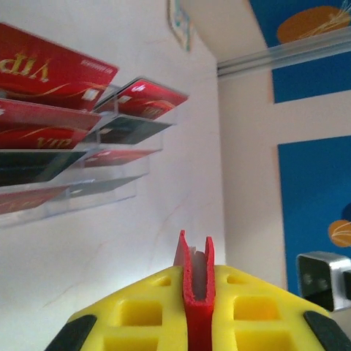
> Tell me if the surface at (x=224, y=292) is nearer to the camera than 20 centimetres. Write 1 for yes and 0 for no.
1
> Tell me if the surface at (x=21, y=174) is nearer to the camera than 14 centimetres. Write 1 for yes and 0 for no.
0
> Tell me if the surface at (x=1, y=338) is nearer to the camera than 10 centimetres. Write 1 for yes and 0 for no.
0
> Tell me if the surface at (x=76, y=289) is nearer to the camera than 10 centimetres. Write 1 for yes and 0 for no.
0
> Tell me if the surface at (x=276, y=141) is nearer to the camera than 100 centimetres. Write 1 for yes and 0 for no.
1
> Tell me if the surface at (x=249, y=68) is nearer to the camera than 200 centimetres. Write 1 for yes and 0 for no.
1
